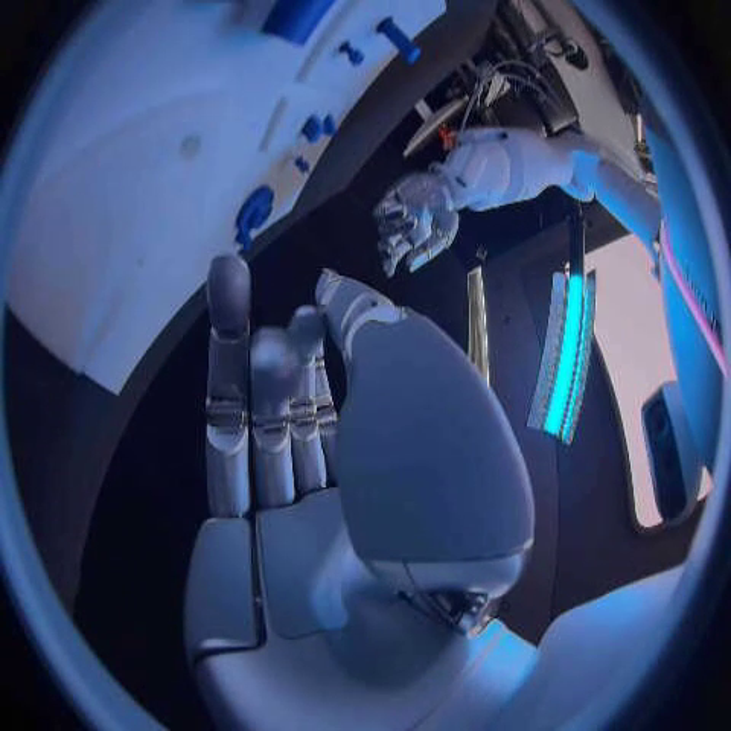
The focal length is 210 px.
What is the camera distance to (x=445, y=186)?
0.282m

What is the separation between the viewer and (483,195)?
0.266 metres

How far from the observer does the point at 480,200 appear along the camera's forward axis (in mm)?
274

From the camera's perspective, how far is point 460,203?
0.932 ft

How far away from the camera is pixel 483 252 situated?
2.755m

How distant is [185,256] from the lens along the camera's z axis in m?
0.155

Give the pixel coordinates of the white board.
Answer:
[137,185]

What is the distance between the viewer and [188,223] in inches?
5.06

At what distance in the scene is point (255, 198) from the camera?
7.93 inches
